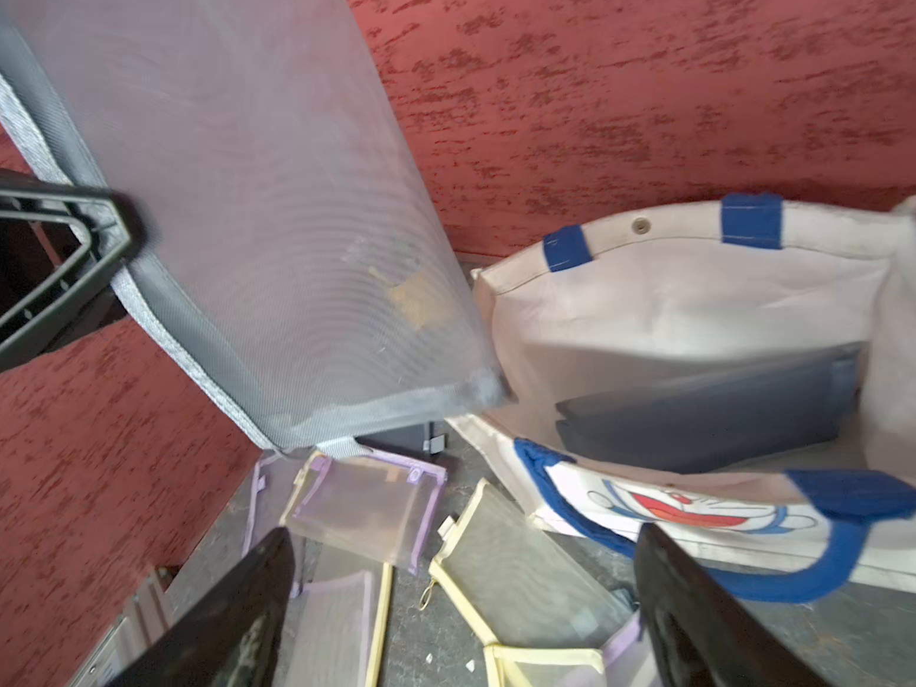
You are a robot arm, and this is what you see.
Starting from the blue handle seen at (858, 497), which way in the image do you go to reach the canvas bag seen at (665, 293): up or down?
[A] down
[B] up
B
gripper close to the canvas bag seen at (665, 293): should it move right or left to line up?
[A] right
[B] left
A
Sideways direction to move the gripper away from the blue handle seen at (858, 497)?
[A] right
[B] left
B
Quick check: if the gripper pushes 4 inches straight ahead, do the fingertips stop short of the blue handle seen at (858, 497)?
[A] Yes
[B] No
B
Select farther or closer: relative to the camera, which way must the blue handle seen at (858, 497) move to reach the canvas bag seen at (665, 293)?
[A] farther
[B] closer
A
